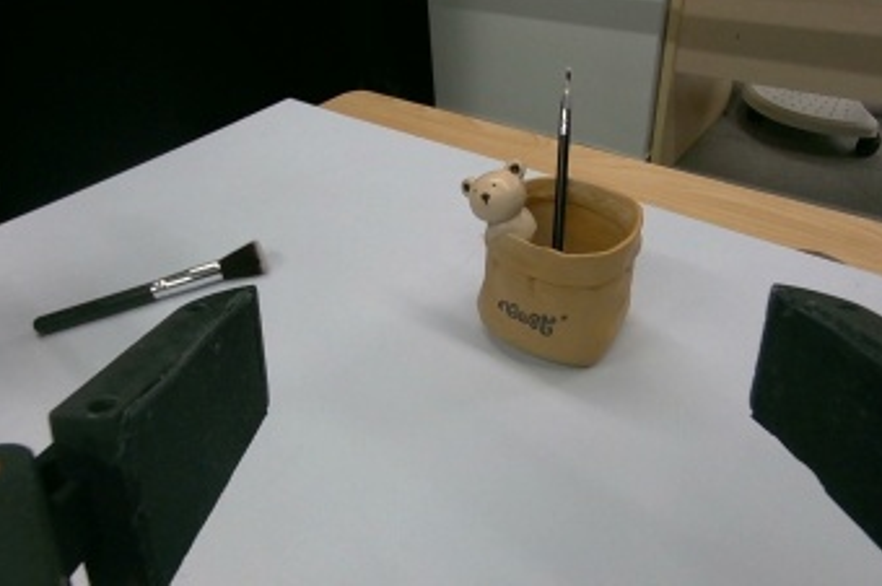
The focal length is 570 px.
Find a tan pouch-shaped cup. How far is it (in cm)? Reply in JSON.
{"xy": [556, 294], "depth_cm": 27.2}
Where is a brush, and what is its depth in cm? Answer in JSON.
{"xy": [242, 265], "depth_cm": 38.6}
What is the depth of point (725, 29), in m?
1.298
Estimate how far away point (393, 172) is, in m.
0.492
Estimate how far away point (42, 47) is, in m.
1.073
